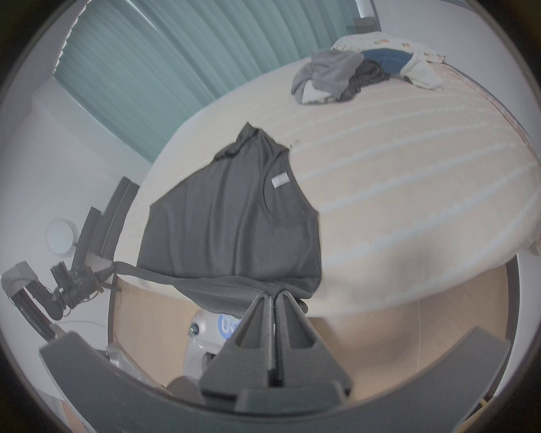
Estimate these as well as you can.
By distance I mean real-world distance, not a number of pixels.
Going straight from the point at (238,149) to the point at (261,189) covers 19.3 cm.
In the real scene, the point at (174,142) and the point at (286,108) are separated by 96.6 cm, point to point.
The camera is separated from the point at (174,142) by 92.1 cm.
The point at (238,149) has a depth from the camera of 39.2 cm.
